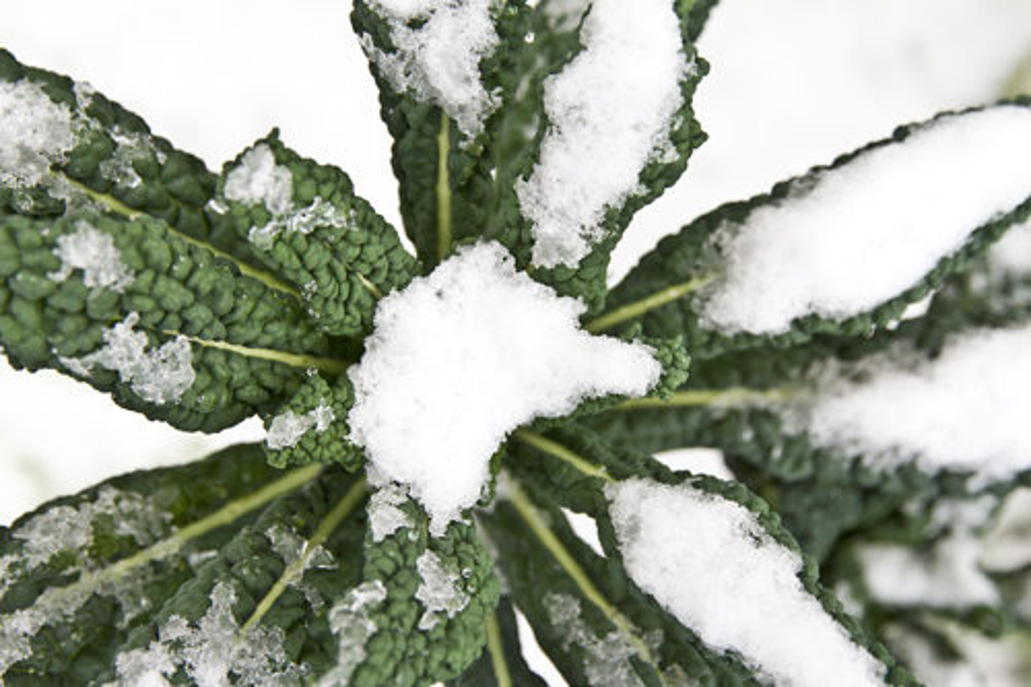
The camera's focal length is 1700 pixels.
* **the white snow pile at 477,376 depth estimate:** 54.3 cm
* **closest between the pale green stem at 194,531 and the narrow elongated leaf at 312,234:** the narrow elongated leaf
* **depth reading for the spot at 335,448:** 53.3 cm
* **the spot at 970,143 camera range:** 57.4 cm
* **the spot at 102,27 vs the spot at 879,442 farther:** the spot at 102,27
